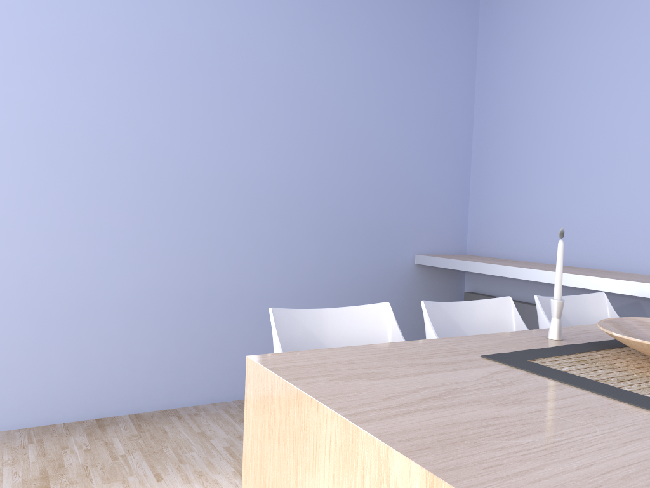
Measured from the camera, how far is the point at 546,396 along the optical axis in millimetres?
1160

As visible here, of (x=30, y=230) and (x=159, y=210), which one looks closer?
(x=30, y=230)

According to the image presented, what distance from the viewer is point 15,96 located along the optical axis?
259cm

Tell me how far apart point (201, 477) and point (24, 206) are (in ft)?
4.87

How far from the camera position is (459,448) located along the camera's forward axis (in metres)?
0.87

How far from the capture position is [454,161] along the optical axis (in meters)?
3.91

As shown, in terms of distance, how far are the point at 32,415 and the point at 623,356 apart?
256cm

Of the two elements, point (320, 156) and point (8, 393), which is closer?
point (8, 393)

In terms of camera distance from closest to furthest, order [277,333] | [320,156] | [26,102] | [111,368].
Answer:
[277,333] → [26,102] → [111,368] → [320,156]

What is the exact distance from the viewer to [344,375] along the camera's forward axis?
1.25 meters

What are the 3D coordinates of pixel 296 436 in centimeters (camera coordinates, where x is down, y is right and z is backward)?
(39, -6, -115)

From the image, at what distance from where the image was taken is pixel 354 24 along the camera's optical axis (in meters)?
3.45

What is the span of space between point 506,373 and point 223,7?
2.53 meters

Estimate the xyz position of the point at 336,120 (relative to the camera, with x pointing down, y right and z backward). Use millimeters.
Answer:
(-752, 72, -3430)

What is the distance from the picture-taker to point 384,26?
3.56 m

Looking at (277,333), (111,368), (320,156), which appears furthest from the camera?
(320,156)

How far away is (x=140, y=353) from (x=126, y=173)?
932 millimetres

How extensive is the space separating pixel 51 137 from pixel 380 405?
228 centimetres

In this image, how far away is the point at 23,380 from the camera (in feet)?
8.79

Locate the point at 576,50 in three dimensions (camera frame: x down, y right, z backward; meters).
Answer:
(-1.12, 1.46, -3.26)

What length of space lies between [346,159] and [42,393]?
2.10 m

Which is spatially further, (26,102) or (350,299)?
(350,299)

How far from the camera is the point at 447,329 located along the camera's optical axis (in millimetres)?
2058
